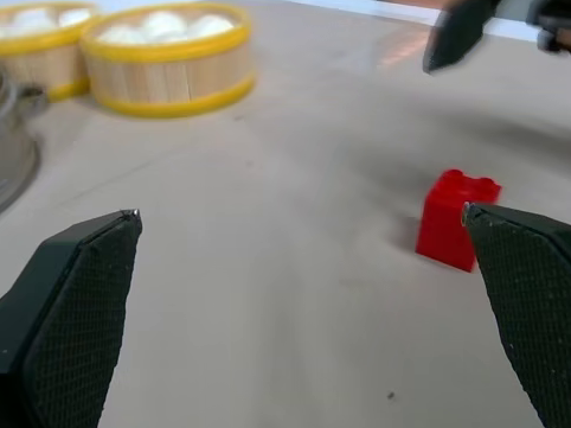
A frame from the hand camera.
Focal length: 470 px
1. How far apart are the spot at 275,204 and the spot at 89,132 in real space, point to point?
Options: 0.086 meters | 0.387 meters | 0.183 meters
0.183 meters
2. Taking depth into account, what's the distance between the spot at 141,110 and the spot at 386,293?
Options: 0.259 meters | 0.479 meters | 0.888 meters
0.259 meters
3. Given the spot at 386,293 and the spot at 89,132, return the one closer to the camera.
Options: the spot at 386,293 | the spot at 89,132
the spot at 386,293
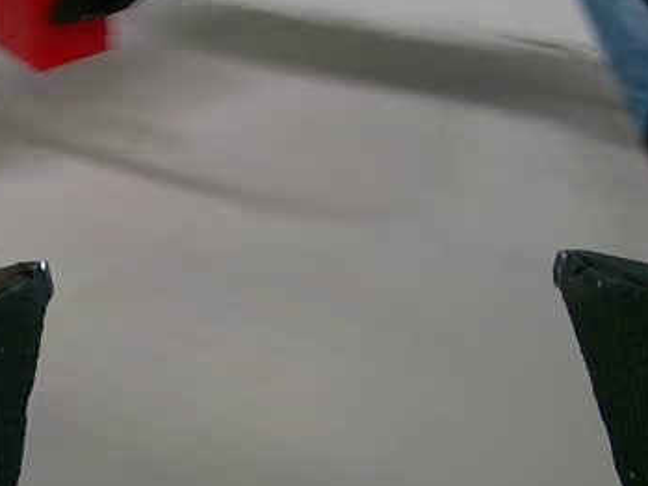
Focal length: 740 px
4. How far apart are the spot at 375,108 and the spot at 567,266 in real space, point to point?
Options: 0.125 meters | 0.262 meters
0.262 meters
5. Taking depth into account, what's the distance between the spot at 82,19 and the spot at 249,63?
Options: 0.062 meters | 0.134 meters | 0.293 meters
0.134 meters
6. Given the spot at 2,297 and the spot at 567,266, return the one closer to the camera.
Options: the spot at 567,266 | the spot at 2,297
the spot at 2,297
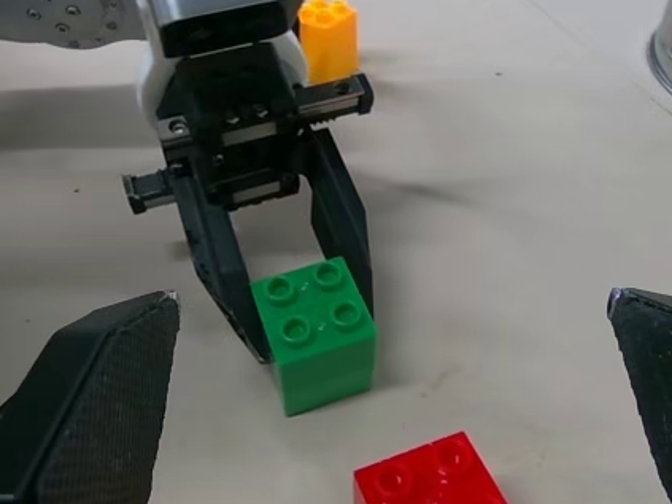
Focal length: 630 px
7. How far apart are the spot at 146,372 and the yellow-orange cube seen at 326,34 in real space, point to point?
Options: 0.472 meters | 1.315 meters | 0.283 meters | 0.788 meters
0.283 meters
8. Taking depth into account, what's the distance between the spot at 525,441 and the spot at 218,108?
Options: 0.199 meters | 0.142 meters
0.142 meters
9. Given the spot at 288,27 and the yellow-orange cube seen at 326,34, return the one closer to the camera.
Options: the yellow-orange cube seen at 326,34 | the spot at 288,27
the spot at 288,27
